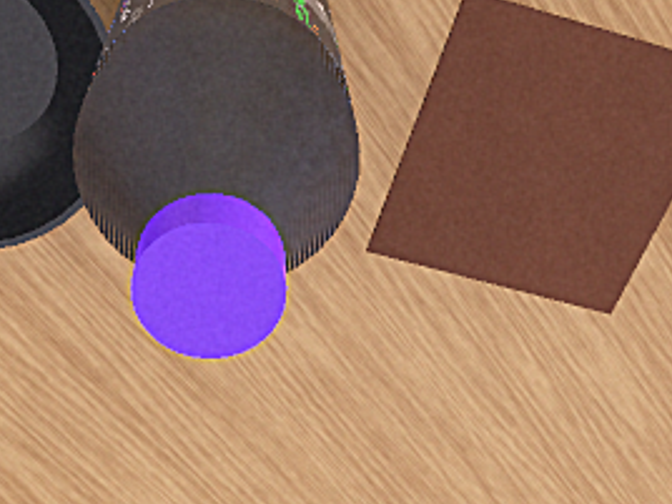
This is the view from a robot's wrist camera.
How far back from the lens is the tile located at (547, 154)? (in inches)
16.9 in from the camera.
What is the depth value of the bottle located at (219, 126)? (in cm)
The depth is 23.3 cm.
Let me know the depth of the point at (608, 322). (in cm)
Looks like 46.9 cm.
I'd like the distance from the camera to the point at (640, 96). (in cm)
Maybe 42.2 cm.
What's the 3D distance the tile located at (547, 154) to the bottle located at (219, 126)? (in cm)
Close to 22.3 cm.
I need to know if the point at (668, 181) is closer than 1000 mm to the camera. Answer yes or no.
yes
